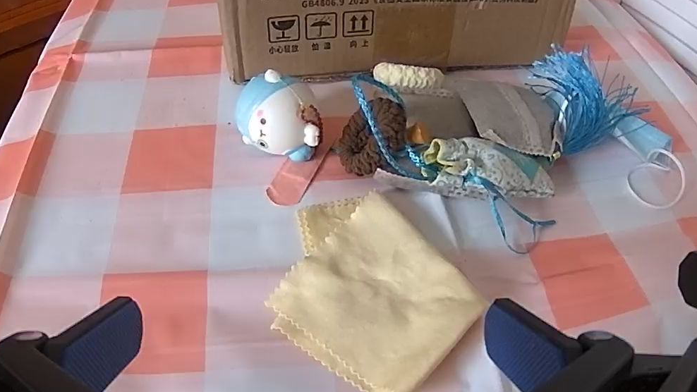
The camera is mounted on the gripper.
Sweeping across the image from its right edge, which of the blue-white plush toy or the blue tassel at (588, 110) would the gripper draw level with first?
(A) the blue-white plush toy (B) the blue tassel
B

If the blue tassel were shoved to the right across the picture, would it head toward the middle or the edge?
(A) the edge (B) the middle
A

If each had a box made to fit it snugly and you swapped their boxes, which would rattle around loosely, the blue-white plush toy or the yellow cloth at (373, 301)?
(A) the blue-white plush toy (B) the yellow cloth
A

